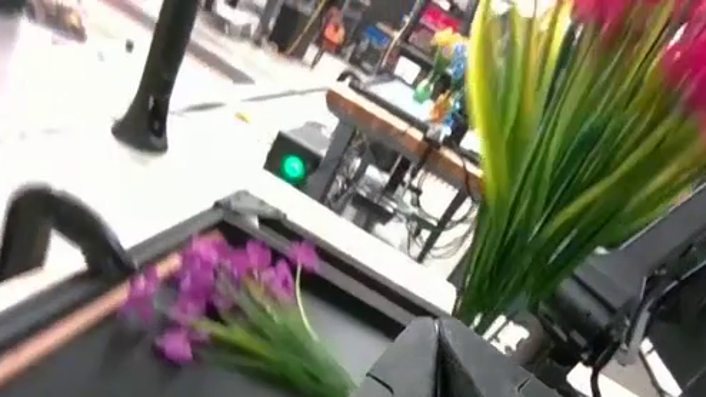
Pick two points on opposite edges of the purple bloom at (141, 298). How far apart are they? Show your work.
Actual size ≈ 3.8 cm
Edges: (136, 315), (151, 268)
Size in the image = √((151 - 136)² + (315 - 268)²) = 49 px
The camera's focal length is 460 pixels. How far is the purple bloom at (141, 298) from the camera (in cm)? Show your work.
Distance = focal length × actual size / size in the image = 460 × 3.8 / 49 = 35.7 cm
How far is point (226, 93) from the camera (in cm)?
340.0
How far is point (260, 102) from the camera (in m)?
3.619
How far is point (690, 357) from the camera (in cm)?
302.7
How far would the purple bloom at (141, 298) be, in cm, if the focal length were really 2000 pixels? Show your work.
Distance = focal length × actual size / size in the image = 2000 × 3.8 / 49 = 155.1 cm
